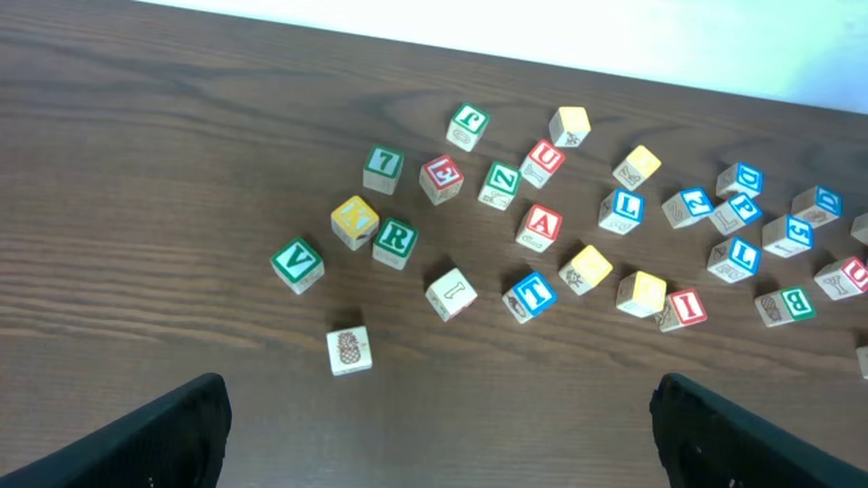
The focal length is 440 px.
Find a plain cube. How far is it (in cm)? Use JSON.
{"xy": [350, 359], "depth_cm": 33.0}
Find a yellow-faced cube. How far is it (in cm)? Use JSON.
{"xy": [354, 216], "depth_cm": 37.5}
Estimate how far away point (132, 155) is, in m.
0.394
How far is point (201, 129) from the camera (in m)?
0.416
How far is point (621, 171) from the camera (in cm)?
46.6
